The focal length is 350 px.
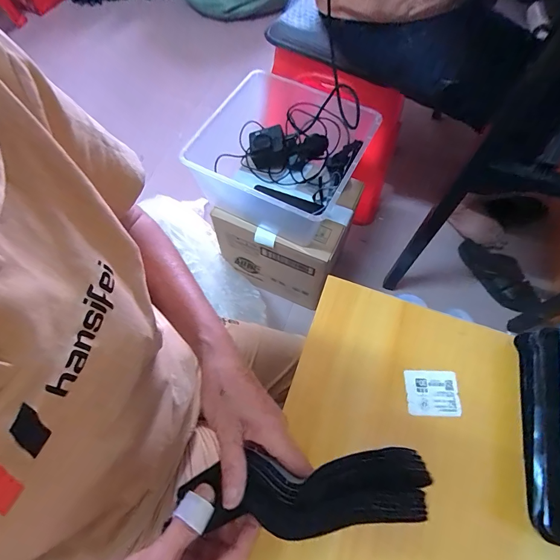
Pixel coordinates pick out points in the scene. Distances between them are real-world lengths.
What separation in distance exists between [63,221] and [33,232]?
2.1cm

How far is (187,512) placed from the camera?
247mm

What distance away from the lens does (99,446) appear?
0.886ft

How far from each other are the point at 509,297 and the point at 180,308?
0.995 meters

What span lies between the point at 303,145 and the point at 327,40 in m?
0.205

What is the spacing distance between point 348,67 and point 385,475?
0.768 meters

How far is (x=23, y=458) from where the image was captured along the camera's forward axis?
20.1 cm

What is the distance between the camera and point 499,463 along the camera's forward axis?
39.6 cm

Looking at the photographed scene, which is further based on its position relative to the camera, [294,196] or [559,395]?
[294,196]

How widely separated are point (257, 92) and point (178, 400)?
671 millimetres

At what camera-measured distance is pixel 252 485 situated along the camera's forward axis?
0.254 m

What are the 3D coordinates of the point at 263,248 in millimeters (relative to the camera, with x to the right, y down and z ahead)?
(-38, -72, 788)

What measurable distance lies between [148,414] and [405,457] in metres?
0.247

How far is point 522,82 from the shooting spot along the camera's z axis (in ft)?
1.960

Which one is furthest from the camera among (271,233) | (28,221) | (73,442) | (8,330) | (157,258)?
(271,233)

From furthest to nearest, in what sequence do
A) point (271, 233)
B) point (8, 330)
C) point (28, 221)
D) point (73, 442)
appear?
point (271, 233) > point (73, 442) > point (28, 221) > point (8, 330)

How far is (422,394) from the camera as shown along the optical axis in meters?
0.397

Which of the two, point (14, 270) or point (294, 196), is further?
point (294, 196)

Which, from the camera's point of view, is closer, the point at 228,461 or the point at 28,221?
the point at 28,221

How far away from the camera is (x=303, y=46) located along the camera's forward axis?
735 mm

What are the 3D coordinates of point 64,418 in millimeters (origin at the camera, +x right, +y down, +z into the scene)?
(-139, 89, 225)

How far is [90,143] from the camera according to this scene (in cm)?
25.3

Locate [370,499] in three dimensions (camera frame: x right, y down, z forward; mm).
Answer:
(59, 142, 225)
